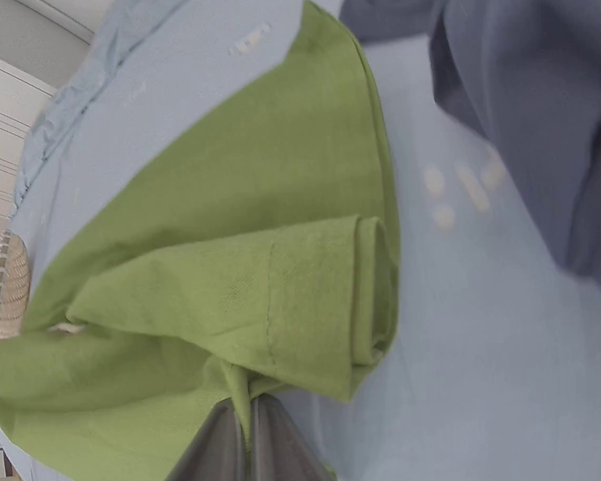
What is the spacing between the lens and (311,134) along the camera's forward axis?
141mm

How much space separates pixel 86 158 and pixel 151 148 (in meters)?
0.25

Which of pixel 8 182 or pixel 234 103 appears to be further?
pixel 8 182

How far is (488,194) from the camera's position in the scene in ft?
0.40

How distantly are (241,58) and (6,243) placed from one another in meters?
0.55

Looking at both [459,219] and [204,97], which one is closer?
[459,219]

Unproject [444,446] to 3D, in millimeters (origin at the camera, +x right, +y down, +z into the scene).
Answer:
(68, 87, 97)

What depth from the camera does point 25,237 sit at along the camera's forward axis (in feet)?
1.75

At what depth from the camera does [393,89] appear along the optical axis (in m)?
0.16

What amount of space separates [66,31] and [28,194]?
1.08 meters

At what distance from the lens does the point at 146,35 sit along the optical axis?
0.43 metres

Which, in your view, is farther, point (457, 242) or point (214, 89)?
point (214, 89)

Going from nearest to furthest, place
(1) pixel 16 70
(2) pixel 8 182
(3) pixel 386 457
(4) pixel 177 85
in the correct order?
1. (3) pixel 386 457
2. (4) pixel 177 85
3. (1) pixel 16 70
4. (2) pixel 8 182

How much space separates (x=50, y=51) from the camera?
32.95 inches

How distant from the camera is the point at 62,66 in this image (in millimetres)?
900

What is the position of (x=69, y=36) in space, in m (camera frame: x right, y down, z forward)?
(-1.186, -1.182, 0.954)

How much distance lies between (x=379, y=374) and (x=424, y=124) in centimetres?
13.1

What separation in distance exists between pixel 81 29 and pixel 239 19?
1.61 metres

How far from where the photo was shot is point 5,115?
814 millimetres

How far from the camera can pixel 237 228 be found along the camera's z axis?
146 millimetres

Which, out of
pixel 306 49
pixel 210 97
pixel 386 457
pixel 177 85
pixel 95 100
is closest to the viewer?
pixel 386 457

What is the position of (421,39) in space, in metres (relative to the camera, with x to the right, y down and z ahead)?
(0.088, -0.135, 0.160)

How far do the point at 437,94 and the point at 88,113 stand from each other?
69.0cm
